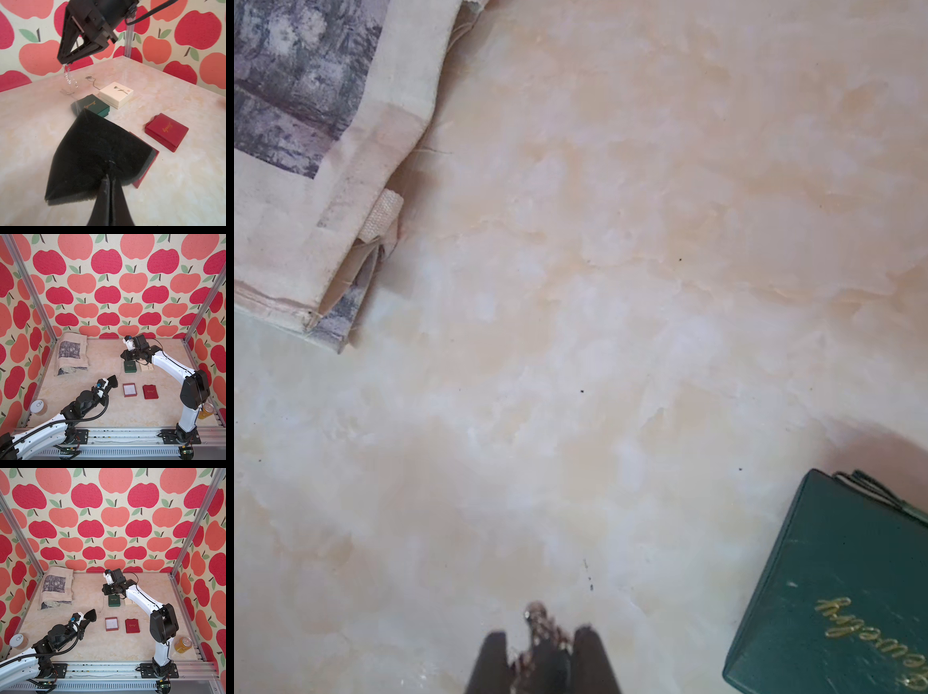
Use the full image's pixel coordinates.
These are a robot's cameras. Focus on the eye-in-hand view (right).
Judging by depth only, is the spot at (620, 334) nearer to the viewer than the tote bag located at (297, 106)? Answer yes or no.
Yes

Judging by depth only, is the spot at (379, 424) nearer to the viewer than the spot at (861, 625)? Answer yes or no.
No

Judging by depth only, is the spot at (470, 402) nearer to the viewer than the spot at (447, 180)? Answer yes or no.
Yes

